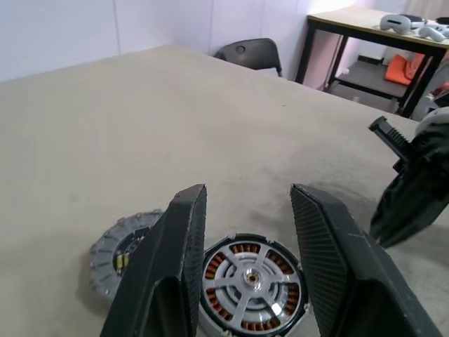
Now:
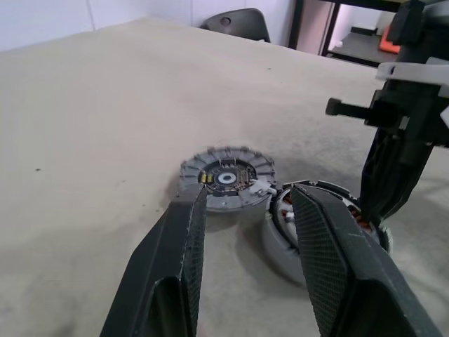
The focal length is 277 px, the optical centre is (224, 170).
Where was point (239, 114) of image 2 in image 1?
[259, 155]
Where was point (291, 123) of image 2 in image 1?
[308, 168]
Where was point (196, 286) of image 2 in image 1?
on the gripper
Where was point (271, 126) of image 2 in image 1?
[289, 170]
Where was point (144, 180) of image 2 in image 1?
hidden
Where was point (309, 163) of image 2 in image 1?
hidden
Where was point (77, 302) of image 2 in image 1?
out of view
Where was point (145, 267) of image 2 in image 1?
on the gripper
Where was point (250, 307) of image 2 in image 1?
out of view
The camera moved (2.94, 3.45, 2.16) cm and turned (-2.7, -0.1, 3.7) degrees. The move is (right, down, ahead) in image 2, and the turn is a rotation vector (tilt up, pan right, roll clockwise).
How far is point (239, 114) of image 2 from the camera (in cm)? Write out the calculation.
Match in image 1: (259, 155)
Lens distortion: small
Without the rotation = (259, 155) rotated by (2.7, 0.1, -3.7) degrees = (258, 140)
Parallax in y = 140 - 114 = 26 px
Pixels from centre = 140 - 170 = -30 px
Depth = (focal length * move down - pixels from centre * move ahead) / parallax = (277 * 3.45 - (-30) * 2.16) / 26 = (955.65 - (-64.8)) / 26 = 1020.45 / 26 = 39.2 cm
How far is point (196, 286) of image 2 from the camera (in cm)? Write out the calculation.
Match in image 1: it moves with the camera, so can't triangulate
Depth ≈ 7.6 cm
